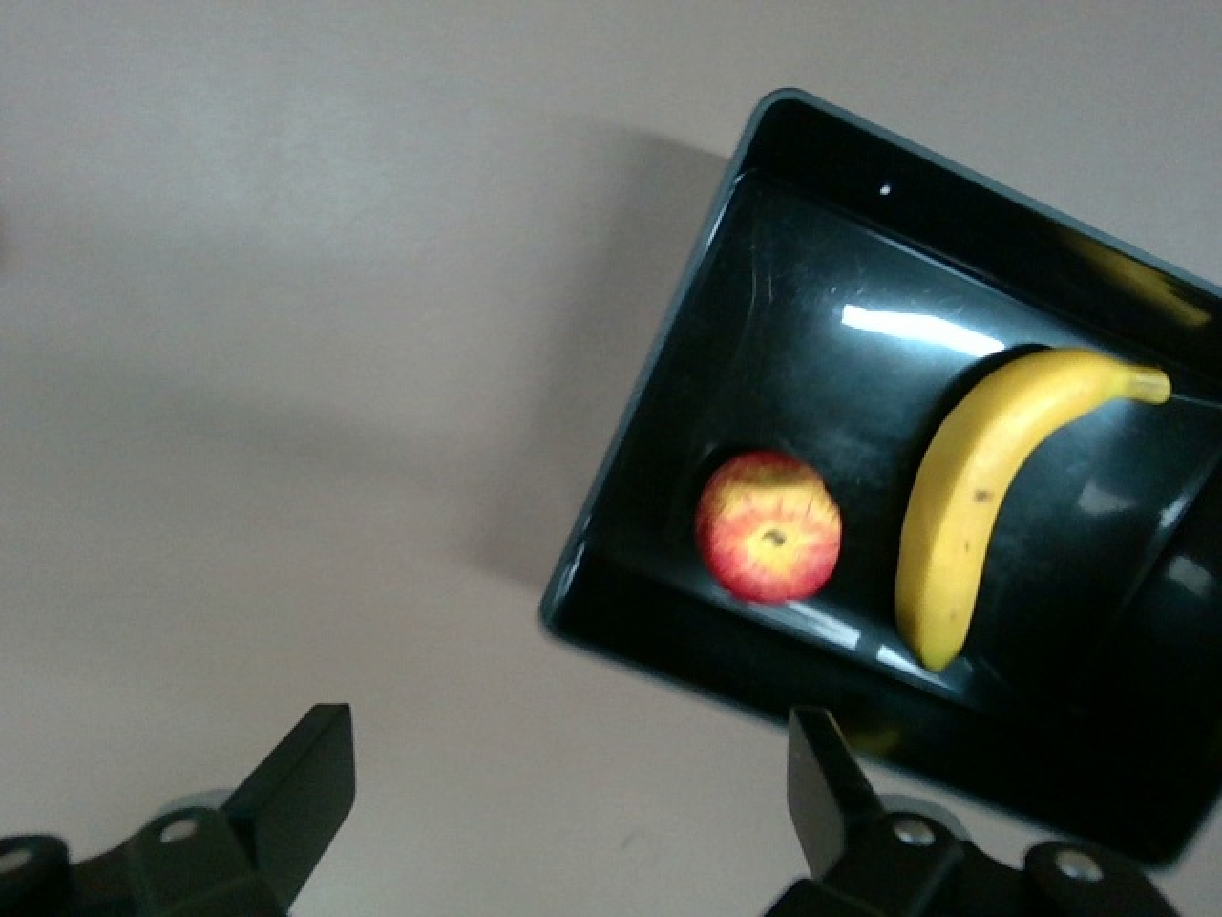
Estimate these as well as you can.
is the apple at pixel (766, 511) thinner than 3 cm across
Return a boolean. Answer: False
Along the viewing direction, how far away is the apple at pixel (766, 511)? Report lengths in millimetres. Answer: Approx. 341 mm.
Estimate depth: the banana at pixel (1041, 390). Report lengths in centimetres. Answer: Approx. 35.8 cm.
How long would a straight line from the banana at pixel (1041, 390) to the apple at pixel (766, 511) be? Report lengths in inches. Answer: Approx. 5.9 in.
